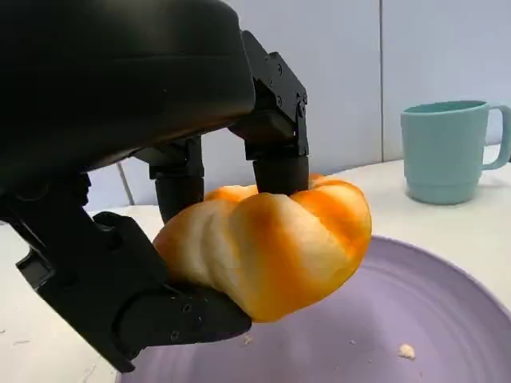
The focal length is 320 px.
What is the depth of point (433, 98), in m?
0.429
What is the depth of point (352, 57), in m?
0.408
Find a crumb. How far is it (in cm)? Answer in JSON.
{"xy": [407, 351], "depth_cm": 16.0}
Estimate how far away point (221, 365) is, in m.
0.176
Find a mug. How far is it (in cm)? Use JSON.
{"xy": [447, 152], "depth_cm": 27.9}
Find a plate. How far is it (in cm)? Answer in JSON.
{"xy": [416, 318], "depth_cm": 17.5}
